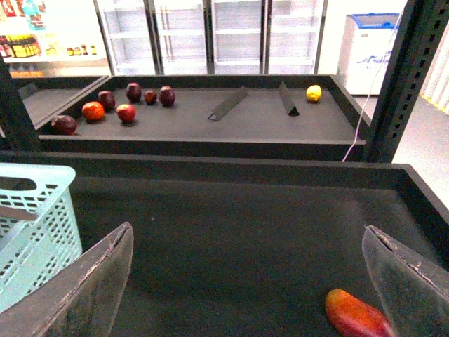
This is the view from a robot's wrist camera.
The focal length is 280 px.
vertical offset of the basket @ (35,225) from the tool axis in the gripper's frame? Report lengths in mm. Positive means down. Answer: 203
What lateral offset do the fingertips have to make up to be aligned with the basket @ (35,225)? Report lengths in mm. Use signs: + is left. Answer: 289
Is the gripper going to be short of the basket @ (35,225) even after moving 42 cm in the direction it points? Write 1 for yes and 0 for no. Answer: 0
